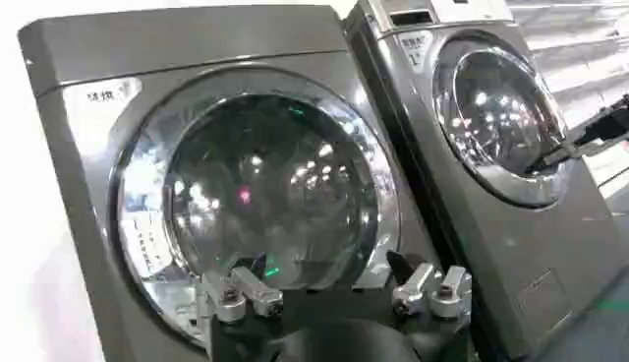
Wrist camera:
Q1. In this picture, how far from the camera is the surface at (387, 46)? Tell me briefly.
A1. The scene depth at the surface at (387, 46) is 92.5 centimeters.

Q2. Please estimate how far the surface at (336, 55) lies from the surface at (90, 154). Use a full sentence.
A2. The vector from the surface at (336, 55) to the surface at (90, 154) has a length of 61.6 centimeters.

Q3. Does the surface at (336, 55) or the surface at (263, 112) sit farther from the camera? Use a full sentence.
A3. Comparing the surface at (336, 55) with the surface at (263, 112), the object at greater depth is the surface at (336, 55).

Q4. Looking at this photo, is the surface at (90, 154) or the surface at (329, 141) farther from where the picture was taken? Use a full sentence.
A4. Out of the surface at (90, 154) and the surface at (329, 141), the one further from the camera is the surface at (329, 141).

Q5. Depth reading at the surface at (421, 120)? Use a full sentence.
A5. From where the picture was taken, the surface at (421, 120) is about 87.4 centimeters away.

